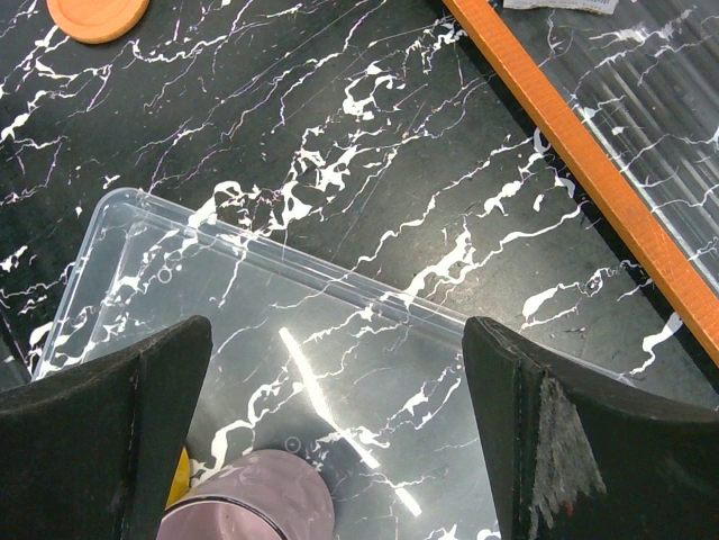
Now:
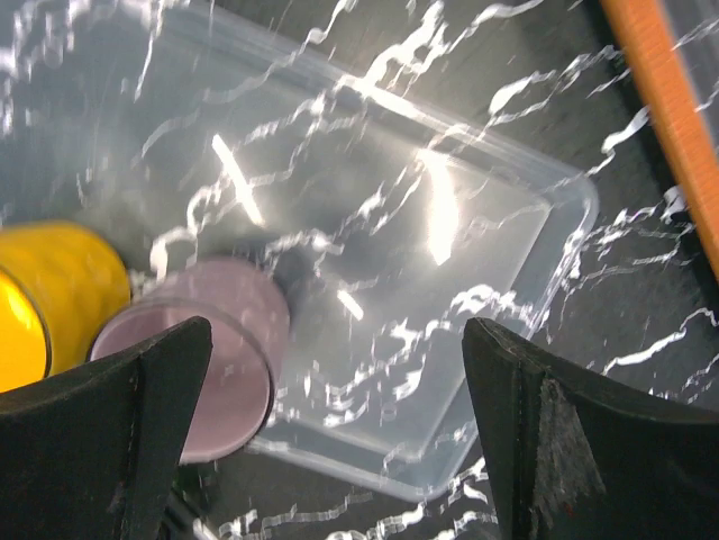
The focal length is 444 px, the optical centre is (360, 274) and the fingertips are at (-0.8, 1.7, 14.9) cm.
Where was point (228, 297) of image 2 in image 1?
[273, 492]
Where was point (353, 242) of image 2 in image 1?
[399, 436]
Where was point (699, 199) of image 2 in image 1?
out of view
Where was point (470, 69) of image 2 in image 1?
[501, 280]
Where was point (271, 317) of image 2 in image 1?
[312, 516]
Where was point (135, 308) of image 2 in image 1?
[190, 498]
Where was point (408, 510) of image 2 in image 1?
out of view
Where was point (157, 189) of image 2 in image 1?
[226, 382]
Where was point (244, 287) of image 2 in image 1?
[290, 482]
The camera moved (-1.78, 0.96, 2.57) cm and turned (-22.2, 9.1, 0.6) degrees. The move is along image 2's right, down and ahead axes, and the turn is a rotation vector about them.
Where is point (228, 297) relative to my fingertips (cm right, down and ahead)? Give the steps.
In image 1: (273, 492)
Lens distortion: small, but the parallax is too slight for a reliable depth
Estimated depth ≈ 22.0 cm
Right of the camera = (x - centre x) * depth / focal length = (228 - 360) * 22.0 / 444 = -6.5 cm
Down from the camera = (y - centre y) * depth / focal length = (297 - 274) * 22.0 / 444 = 1.1 cm
Offset = (right, down, depth) - fingertips = (-6.5, 1.1, 22.0) - (-0.8, 1.7, 14.9) = (-5.7, -0.6, 7.1) cm
If I closed now, would that point be between the fingertips? no
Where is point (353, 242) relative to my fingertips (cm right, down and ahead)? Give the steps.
In image 1: (399, 436)
Lens distortion: small
With the camera's turn undone = (399, 436) rotated by (22.2, -9.1, -0.6) degrees = (328, 257)
Parallax in x = 328 - 353 = -25 px
Pixels from centre = 328 - 360 = -32 px
Depth = (focal length * move right - pixels from centre * move ahead) / parallax = (444 * (-1.78) - (-32) * 2.57) / (-25) = (-790.32 - (-82.24)) / (-25) = -708.08 / (-25) = 28.3 cm
Right of the camera = (x - centre x) * depth / focal length = (353 - 360) * 28.3 / 444 = -0.4 cm
Down from the camera = (y - centre y) * depth / focal length = (242 - 274) * 28.3 / 444 = -2.0 cm
Offset = (right, down, depth) - fingertips = (-0.4, -2.0, 28.3) - (-0.8, 1.7, 14.9) = (0.4, -3.7, 13.4) cm
If I closed now, would that point be between the fingertips? no
